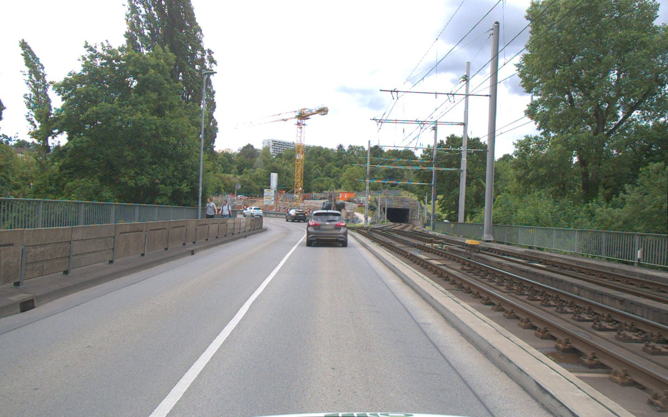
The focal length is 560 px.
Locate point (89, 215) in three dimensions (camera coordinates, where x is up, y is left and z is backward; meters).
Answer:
(-0.32, 7.61, -17.13)

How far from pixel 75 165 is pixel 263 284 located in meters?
27.3

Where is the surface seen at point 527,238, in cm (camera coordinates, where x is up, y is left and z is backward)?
(-154, -901, -2684)

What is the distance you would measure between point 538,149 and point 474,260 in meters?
40.1

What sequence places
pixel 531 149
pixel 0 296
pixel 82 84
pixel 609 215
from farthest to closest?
pixel 531 149, pixel 609 215, pixel 82 84, pixel 0 296

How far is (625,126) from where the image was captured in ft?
192

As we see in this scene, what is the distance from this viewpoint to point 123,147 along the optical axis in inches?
1195

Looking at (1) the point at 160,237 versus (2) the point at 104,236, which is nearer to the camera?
(2) the point at 104,236

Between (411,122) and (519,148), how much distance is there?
19.9m

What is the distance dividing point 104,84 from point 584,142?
138 ft

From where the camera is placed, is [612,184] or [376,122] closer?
[376,122]

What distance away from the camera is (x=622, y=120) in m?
54.7

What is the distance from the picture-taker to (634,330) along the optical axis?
25.7ft

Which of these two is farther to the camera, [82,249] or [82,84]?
[82,84]

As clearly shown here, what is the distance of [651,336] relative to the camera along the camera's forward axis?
7240 millimetres

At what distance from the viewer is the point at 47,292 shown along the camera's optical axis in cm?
847

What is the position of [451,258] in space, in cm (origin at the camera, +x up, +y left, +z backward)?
(-174, -385, -1932)

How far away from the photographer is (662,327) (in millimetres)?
7485

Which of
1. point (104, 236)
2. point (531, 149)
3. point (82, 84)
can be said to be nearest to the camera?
point (104, 236)

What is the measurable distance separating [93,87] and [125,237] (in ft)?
79.5

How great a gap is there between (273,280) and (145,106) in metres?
20.9

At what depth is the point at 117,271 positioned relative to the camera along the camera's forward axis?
11415 mm

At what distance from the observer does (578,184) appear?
58520 mm
